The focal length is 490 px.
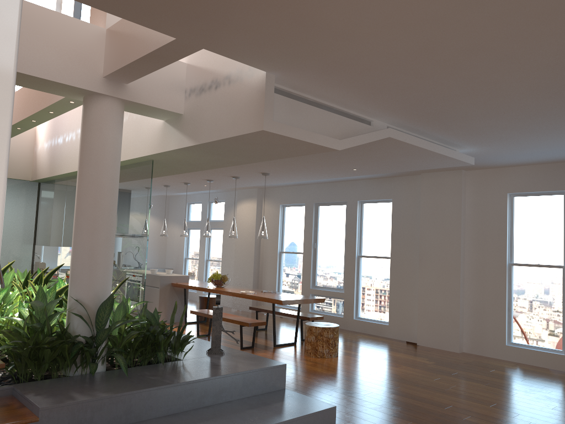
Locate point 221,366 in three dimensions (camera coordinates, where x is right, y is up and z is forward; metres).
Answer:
(-0.52, -1.33, 4.19)

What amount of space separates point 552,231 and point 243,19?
559cm

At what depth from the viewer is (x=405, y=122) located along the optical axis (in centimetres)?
485

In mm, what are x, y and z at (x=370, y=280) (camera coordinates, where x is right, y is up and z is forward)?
(1553, -1213, 8637)

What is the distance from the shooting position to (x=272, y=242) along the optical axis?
34.3ft

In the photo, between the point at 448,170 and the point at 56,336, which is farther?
the point at 448,170

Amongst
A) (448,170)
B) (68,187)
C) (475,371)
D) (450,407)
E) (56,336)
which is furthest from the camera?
(448,170)

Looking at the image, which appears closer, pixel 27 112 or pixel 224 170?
pixel 27 112

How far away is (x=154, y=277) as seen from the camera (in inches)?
345

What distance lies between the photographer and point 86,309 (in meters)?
3.84

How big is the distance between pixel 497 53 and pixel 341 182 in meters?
6.10

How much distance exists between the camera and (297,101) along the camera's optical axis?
160 inches

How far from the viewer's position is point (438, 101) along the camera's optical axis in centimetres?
416

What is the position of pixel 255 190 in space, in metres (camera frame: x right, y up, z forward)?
(-0.60, 0.47, 10.82)

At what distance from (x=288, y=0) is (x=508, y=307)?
5855 mm

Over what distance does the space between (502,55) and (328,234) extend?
6.46m

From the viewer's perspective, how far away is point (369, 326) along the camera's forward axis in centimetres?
847

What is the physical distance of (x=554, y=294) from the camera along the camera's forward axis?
6.48 metres

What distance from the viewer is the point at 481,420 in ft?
13.9

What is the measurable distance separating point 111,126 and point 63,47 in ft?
2.22

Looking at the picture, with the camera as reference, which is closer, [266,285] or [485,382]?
[485,382]

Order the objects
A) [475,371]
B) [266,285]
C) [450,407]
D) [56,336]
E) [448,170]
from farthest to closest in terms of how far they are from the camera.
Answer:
1. [266,285]
2. [448,170]
3. [475,371]
4. [450,407]
5. [56,336]

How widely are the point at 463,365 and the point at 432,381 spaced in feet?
3.67
